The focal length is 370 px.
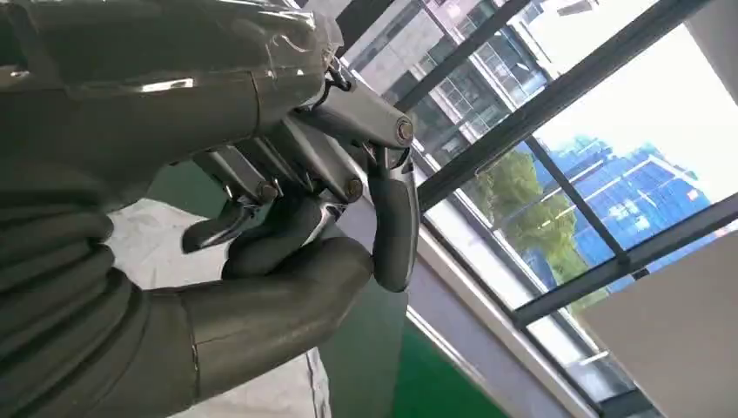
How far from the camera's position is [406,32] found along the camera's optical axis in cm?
246.1

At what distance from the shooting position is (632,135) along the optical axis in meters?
2.432

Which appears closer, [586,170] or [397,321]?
[397,321]

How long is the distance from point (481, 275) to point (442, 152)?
3.457 feet

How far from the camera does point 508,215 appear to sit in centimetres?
285.5

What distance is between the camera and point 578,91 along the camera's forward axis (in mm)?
2247

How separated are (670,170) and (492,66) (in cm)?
138.6

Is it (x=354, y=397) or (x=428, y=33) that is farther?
(x=428, y=33)

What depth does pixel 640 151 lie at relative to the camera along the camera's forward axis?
2.463 m

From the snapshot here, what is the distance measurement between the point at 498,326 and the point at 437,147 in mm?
1399

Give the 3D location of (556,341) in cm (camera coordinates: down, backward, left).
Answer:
(108.6, -305.3, -150.0)

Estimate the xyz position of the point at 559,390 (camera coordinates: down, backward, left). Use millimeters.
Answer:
(1378, -2821, -1409)

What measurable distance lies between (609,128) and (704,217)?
2.937ft

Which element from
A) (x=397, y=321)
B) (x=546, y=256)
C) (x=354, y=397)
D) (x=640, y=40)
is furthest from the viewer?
(x=546, y=256)

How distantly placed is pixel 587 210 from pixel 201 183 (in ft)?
9.174

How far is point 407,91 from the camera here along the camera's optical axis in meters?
2.579

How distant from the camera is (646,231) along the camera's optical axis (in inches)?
103.42

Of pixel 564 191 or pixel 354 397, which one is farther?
pixel 564 191

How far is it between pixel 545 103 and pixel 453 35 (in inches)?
28.54

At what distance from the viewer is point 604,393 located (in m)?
3.078

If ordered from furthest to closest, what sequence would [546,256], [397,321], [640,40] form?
[546,256] > [640,40] > [397,321]

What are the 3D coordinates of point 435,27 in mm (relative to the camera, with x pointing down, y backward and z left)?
(-1188, -2407, -394)

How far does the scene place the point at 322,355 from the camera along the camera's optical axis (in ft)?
1.593
